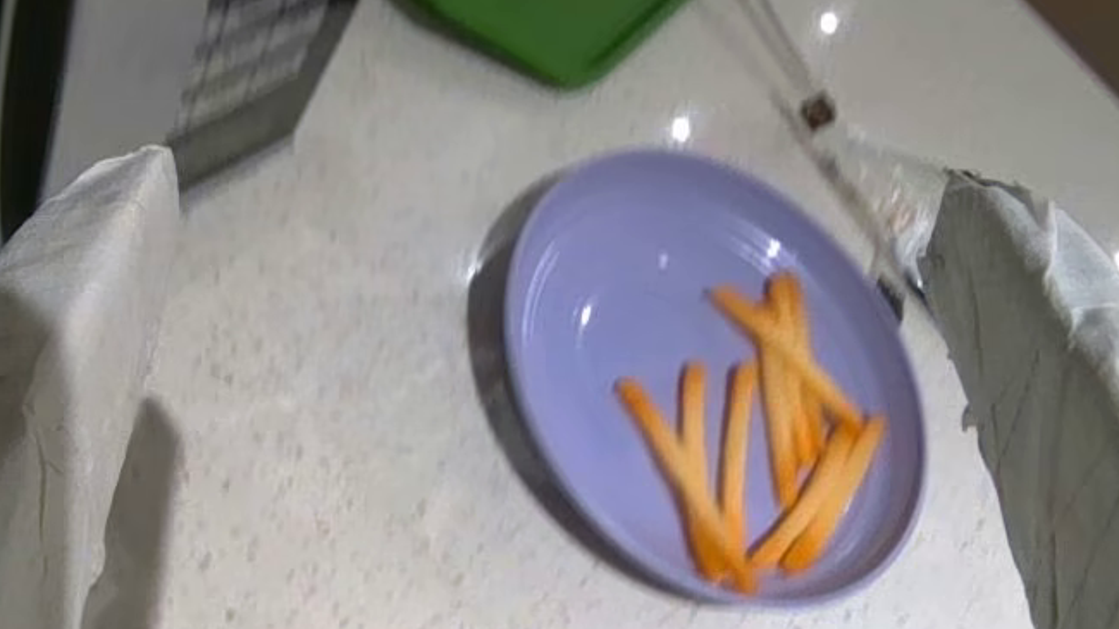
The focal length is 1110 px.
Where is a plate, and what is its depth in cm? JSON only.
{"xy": [660, 228], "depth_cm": 48.0}
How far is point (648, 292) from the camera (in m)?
0.464
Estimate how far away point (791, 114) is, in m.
0.559
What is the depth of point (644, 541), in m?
0.409
